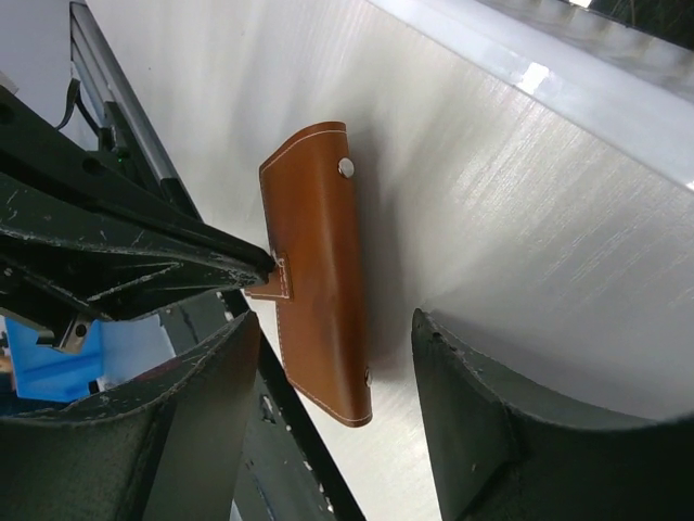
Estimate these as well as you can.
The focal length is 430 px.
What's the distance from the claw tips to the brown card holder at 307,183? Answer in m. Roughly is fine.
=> 0.05 m
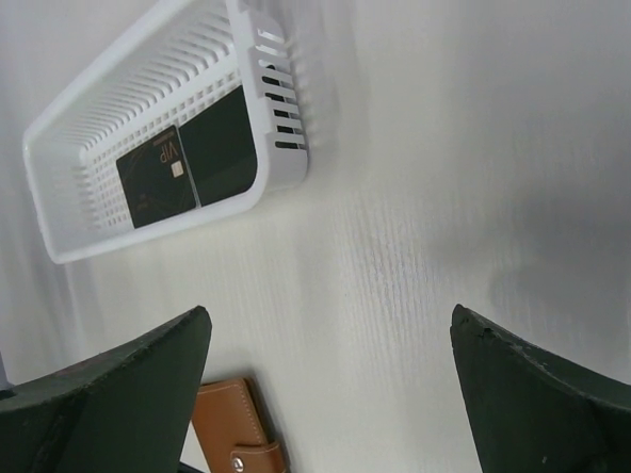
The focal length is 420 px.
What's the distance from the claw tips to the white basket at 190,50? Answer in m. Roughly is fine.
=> 0.18 m
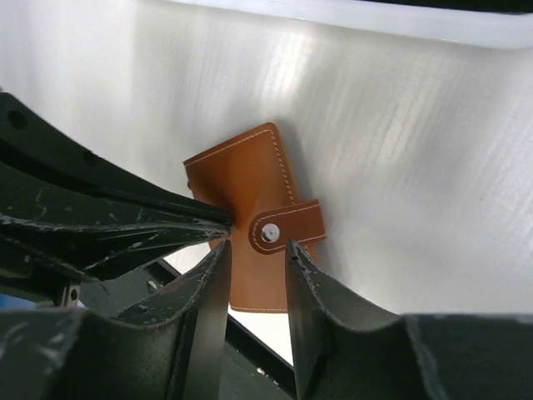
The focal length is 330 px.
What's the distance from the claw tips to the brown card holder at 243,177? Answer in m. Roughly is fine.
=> 0.05 m
